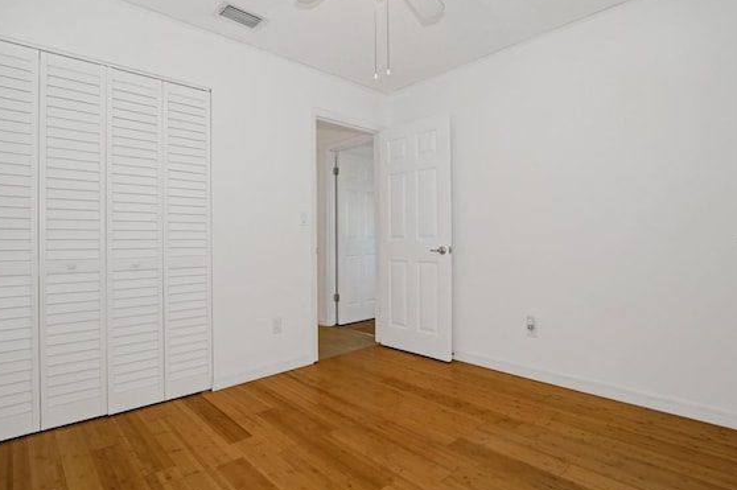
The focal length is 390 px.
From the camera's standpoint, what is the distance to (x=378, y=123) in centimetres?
394

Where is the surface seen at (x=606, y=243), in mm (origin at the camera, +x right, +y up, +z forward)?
(1593, 10, 2630)

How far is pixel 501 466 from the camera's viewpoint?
1.87 m

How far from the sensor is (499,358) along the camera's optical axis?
318 cm

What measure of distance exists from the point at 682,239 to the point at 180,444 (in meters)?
3.08

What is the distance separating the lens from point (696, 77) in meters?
2.29

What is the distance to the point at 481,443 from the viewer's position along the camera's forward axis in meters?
2.08

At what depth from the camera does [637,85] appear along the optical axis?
8.18 ft

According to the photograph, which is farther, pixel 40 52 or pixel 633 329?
pixel 633 329

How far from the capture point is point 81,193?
2264mm

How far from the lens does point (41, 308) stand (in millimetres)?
2143

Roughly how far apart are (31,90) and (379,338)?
10.7 feet

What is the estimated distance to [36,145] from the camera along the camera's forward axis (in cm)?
212

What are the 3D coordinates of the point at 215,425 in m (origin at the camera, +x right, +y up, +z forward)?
(-0.89, -1.05, 2.27)

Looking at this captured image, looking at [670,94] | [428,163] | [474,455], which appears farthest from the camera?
[428,163]

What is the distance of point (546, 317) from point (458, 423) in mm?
1130

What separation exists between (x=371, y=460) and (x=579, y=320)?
5.83 ft

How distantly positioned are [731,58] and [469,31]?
1518 millimetres

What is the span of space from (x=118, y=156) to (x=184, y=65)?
0.79 meters

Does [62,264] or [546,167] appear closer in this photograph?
[62,264]

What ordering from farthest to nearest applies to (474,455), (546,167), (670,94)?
1. (546,167)
2. (670,94)
3. (474,455)

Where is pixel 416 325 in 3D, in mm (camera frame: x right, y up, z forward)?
(444, -743, 3613)

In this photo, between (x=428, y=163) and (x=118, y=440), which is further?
(x=428, y=163)
